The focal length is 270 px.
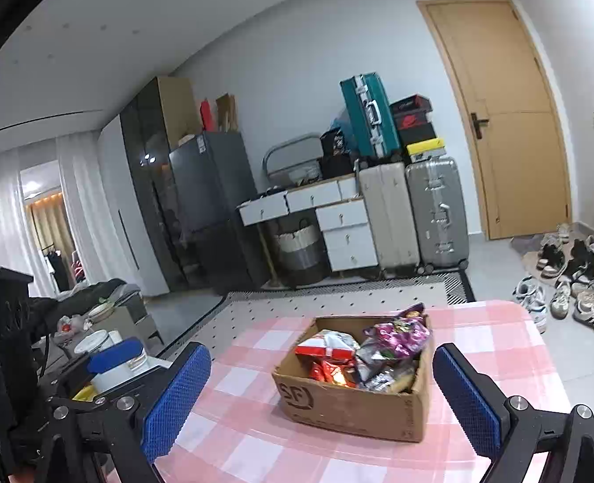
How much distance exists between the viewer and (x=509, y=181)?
1.920 meters

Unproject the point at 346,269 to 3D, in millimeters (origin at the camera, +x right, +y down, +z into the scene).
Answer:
(430, 241, 2331)

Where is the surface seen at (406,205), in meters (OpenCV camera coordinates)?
(0.821, -0.287, 1.923)

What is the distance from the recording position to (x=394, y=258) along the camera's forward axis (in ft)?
6.867

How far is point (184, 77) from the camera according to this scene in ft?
9.590

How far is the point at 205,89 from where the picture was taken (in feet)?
9.504

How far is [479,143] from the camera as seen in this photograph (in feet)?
6.422

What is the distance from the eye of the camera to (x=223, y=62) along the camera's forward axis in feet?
8.835

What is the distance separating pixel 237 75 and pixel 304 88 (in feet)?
2.911

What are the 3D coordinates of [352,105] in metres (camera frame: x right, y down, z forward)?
(0.418, -1.104, 1.956)

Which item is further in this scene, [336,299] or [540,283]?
[336,299]

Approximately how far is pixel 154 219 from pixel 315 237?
7.344 feet

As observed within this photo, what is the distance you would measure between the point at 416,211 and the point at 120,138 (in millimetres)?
3895

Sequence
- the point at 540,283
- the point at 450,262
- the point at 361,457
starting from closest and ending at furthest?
the point at 361,457
the point at 540,283
the point at 450,262

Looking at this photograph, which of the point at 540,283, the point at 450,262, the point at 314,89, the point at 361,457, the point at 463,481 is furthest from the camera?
the point at 314,89

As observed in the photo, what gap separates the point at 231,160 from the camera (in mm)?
2663

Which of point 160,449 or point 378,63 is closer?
point 160,449

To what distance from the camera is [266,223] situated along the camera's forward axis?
266.3 cm

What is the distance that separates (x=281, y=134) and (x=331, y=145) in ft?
2.583

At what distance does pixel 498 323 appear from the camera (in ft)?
1.499

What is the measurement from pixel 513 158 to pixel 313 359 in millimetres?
2611

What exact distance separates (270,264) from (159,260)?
1.851 metres

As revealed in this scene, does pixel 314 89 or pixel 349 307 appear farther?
pixel 314 89
